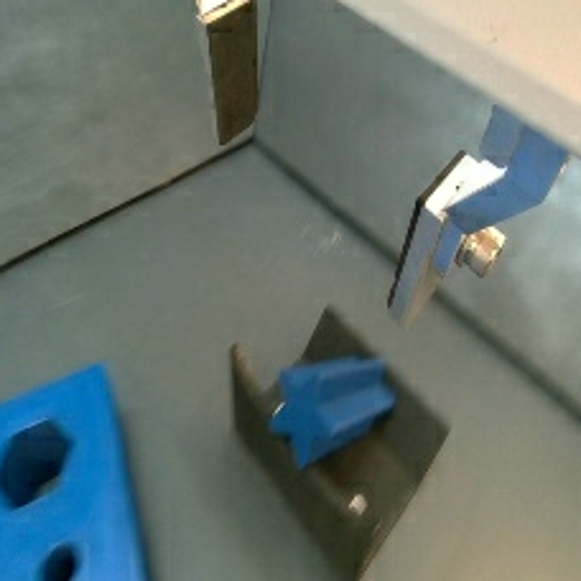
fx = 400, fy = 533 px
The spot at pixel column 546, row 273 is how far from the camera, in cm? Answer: Around 36.0 cm
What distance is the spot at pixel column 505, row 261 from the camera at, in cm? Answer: Around 37.7 cm
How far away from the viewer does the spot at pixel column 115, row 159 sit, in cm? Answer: Around 44.0 cm
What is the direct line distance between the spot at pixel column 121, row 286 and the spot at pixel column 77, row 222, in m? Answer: Around 0.086 m
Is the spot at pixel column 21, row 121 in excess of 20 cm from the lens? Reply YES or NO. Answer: YES
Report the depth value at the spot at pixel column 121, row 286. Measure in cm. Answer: Around 38.6 cm
